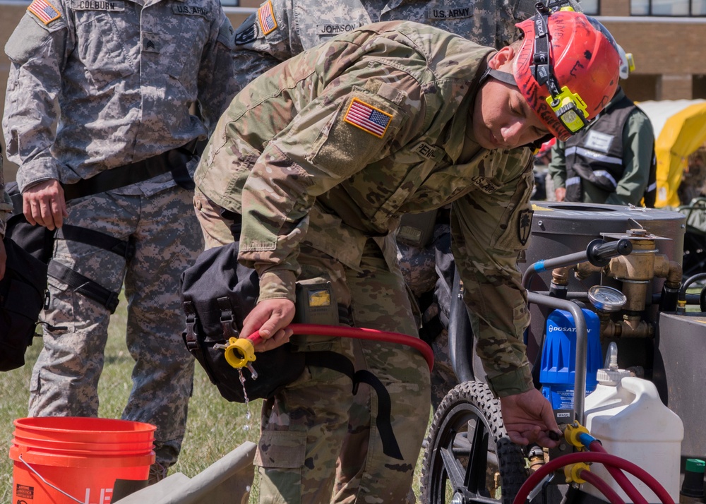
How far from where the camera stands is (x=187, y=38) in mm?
7651

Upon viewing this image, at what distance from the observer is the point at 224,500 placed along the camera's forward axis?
4478 mm

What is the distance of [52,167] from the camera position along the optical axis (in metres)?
6.96

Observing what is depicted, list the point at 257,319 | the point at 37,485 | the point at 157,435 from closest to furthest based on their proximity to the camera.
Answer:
1. the point at 257,319
2. the point at 37,485
3. the point at 157,435

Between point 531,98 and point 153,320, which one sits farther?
point 153,320

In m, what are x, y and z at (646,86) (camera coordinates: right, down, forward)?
(8.63, -4.87, 53.03)

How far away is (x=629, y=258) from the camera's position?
616 centimetres

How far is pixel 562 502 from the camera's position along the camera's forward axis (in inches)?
215

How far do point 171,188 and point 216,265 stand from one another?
2.54 meters

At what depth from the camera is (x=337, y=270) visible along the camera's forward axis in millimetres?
5282

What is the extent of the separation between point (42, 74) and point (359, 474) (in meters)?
2.46

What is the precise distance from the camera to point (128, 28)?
24.3 feet

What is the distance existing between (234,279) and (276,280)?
315mm

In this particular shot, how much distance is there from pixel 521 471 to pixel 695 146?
2576 centimetres

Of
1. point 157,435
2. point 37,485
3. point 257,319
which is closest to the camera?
point 257,319

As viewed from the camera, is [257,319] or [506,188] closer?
[257,319]

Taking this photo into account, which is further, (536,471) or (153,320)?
(153,320)

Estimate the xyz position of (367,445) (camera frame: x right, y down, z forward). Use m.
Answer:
(0.05, 0.60, 5.64)

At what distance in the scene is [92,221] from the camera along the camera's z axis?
723cm

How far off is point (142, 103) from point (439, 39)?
104 inches

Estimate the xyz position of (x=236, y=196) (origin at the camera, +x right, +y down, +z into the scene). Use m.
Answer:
(-0.34, -0.16, 5.22)

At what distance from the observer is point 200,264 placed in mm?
5095

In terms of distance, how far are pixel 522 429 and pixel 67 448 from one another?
4.62ft
